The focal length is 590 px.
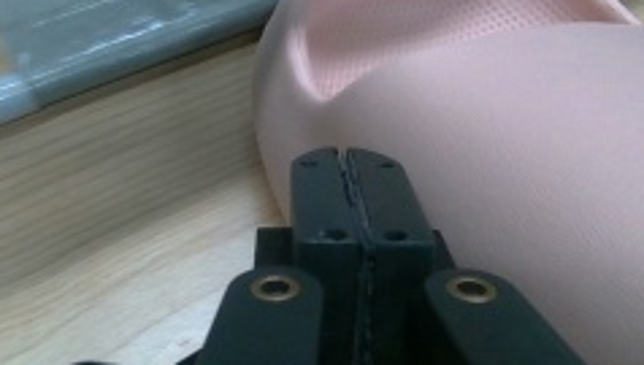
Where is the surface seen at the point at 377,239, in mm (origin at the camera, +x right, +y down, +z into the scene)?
(8, 8, 85)

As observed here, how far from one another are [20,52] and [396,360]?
13.2 centimetres

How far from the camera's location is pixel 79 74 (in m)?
0.15

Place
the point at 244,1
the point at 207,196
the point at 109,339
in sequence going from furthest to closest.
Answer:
the point at 244,1
the point at 207,196
the point at 109,339

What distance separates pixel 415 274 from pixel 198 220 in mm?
75

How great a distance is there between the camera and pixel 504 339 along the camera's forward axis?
2.66 inches

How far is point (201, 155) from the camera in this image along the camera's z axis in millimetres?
153

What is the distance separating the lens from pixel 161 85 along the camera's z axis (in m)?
0.16

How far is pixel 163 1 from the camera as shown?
17.3 centimetres

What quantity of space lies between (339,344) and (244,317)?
0.067 ft

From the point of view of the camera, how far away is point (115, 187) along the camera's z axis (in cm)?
14.6

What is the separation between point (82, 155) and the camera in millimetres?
149

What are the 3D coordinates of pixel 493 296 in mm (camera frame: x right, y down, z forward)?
(22, 15, 77)

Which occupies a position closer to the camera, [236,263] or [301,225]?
[301,225]

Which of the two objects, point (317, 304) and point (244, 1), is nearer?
point (317, 304)

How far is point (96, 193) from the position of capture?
0.14m

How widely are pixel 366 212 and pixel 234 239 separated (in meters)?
0.06
